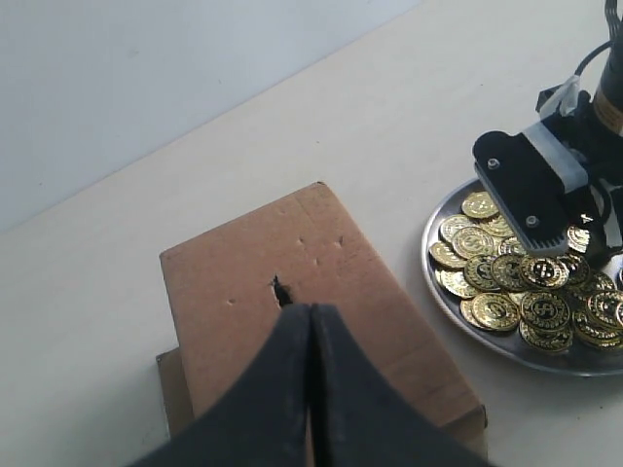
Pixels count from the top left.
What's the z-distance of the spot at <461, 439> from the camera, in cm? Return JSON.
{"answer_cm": 23.4}

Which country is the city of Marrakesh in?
Morocco

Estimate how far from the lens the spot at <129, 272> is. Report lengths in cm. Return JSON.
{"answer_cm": 48.7}

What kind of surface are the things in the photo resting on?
They are resting on a plain, pale, flat surface.

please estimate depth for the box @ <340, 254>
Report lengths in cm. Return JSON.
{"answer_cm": 30.5}

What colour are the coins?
Gold

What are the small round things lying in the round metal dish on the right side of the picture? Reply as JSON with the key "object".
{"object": "coins"}

